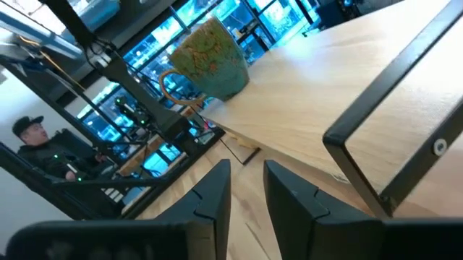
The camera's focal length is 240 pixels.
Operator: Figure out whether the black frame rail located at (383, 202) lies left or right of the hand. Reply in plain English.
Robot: The lateral correction needed for the black frame rail located at (383, 202) is to the right.
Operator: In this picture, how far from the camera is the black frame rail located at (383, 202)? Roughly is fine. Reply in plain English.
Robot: In this image, the depth of the black frame rail located at (383, 202) is roughly 94 millimeters.
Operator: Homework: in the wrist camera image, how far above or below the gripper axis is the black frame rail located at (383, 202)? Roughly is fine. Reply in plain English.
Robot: The up/down offset of the black frame rail located at (383, 202) from the tool axis, in the tool frame, is 5 millimeters down.
